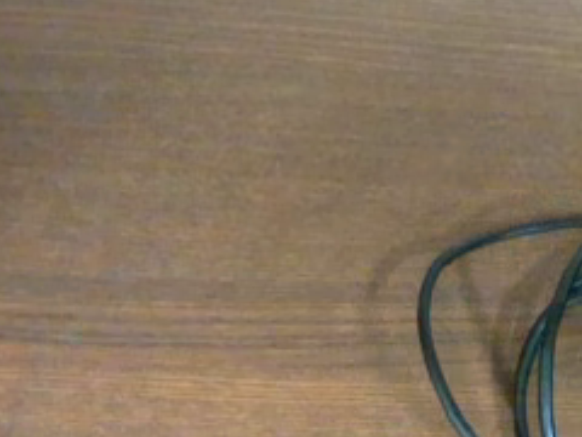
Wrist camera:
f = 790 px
Are the camera and point column 568, row 231 separated by more than 20 centimetres? Answer: Yep.
need distance point column 71, row 6 to point column 37, row 299
[centimetres] Answer: 17.6 centimetres.
Point column 132, row 3 or point column 391, row 294, which one's closer? Answer: Point column 391, row 294.
Depth-wise, which is further back, point column 525, row 406 or point column 71, row 6? Answer: Point column 71, row 6.
